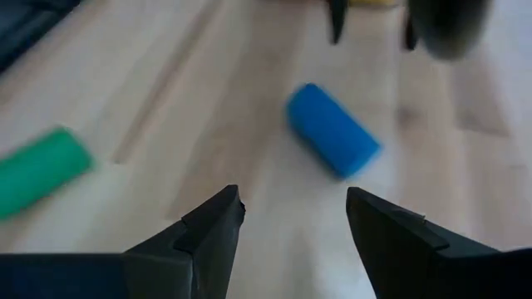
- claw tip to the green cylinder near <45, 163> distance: 15.1 cm
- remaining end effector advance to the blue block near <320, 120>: 7.2 cm
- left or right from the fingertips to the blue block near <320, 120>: right
